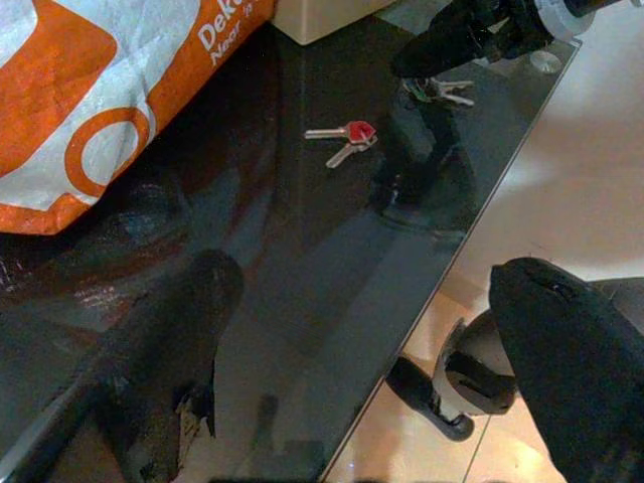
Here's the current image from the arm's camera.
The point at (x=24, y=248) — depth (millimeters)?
251 mm
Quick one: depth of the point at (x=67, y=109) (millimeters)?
205 mm
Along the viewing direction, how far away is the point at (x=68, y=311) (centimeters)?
24.0 cm
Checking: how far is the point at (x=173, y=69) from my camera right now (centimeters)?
25.3 cm
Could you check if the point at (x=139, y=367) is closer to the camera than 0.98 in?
no
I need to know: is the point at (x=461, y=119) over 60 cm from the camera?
no
